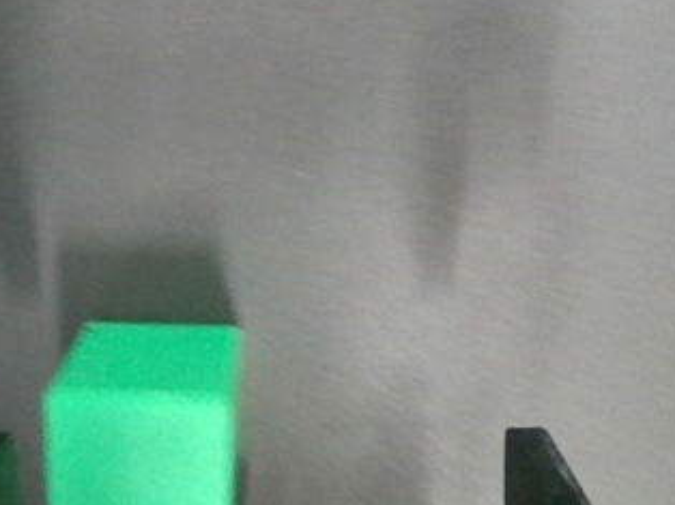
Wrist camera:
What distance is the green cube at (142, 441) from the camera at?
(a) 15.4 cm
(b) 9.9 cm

a

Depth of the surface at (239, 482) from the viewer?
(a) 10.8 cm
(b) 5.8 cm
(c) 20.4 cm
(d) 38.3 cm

c

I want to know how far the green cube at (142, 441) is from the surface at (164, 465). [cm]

0.6 cm

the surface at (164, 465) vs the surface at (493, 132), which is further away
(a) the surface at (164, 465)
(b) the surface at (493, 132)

b

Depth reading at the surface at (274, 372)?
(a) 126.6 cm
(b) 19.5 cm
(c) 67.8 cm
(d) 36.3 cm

b

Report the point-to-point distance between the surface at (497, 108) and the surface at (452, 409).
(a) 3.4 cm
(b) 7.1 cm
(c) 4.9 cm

b

